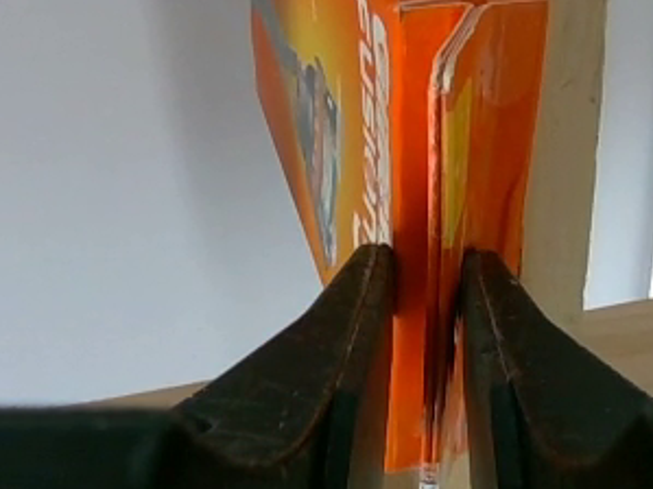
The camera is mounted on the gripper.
| the surface at (636, 219) depth from viewpoint | 557 millimeters |
| deeper object, the surface at (51, 145) vs the pinched box near (394, 110) | the surface at (51, 145) |
| lens-to-surface at (540, 289) distance | 160 millimeters |
| the surface at (298, 234) depth from viewpoint | 524 millimeters |
| depth difference (the surface at (226, 92) farther than the surface at (293, 428)) | 392 millimeters |
| measured distance the pinched box near (394, 110) to the surface at (396, 234) | 22 millimeters |
